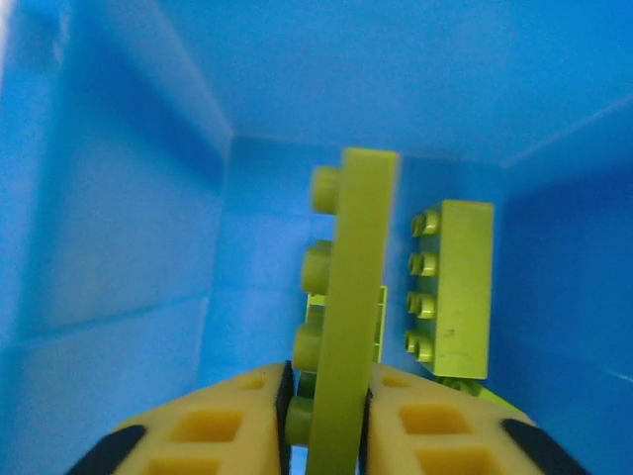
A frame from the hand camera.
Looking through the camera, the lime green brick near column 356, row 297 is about 7 centimetres away.
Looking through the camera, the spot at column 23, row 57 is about 7 centimetres away.
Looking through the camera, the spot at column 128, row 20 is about 8 centimetres away.
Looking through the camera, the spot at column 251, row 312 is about 17 centimetres away.
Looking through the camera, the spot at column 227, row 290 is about 17 centimetres away.
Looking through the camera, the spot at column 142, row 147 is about 10 centimetres away.
